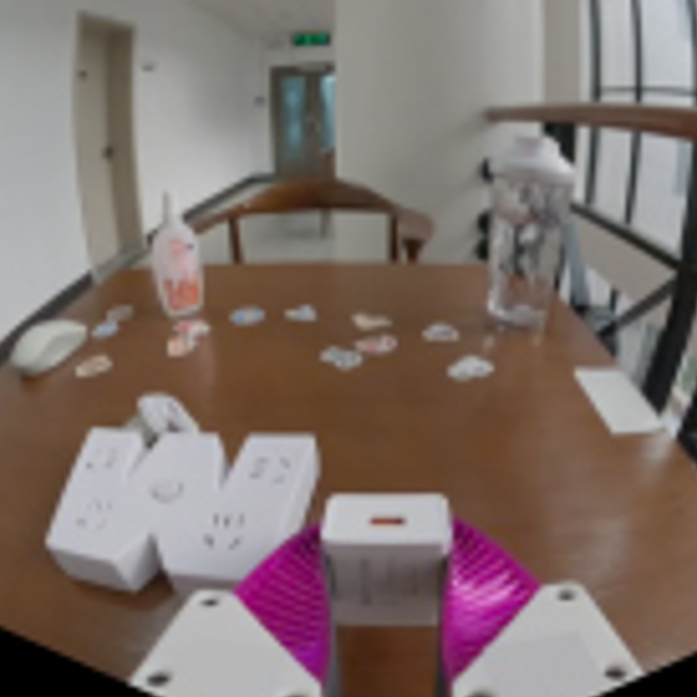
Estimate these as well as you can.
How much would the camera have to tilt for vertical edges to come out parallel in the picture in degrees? 29
